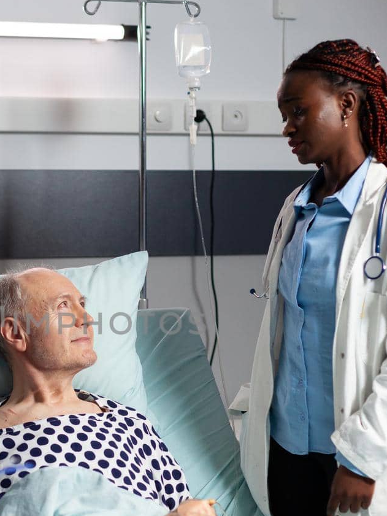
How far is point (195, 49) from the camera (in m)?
2.611
